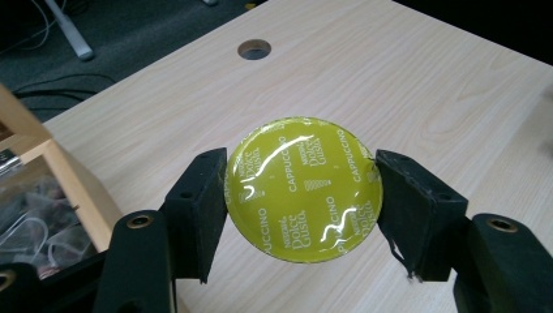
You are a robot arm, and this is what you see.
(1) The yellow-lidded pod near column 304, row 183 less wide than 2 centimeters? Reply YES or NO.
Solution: NO
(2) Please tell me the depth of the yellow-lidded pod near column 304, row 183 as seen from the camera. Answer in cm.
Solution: 8.6
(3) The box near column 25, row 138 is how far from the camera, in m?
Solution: 0.235
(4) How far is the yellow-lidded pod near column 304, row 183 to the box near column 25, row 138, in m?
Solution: 0.266
